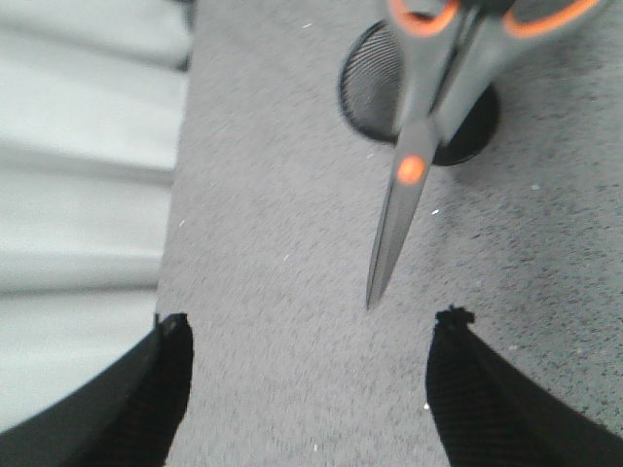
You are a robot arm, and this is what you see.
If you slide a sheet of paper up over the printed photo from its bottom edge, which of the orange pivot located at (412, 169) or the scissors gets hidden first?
The orange pivot.
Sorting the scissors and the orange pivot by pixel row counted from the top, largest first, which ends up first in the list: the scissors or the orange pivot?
The orange pivot.
